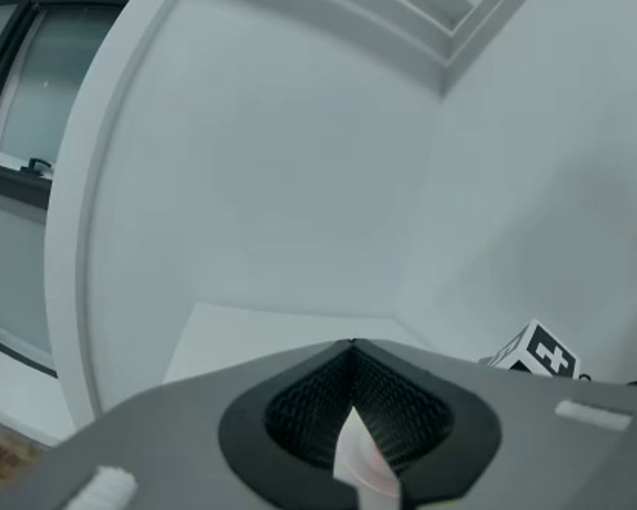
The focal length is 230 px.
The actual distance between the point at x=216, y=314 and the point at x=270, y=123 is close to 50 cm.
The camera sees the point at x=270, y=123 at a depth of 54 cm.
The camera is separated from the point at x=233, y=233 by 58 cm.
In camera coordinates, the point at x=308, y=107 has a depth of 56 cm.
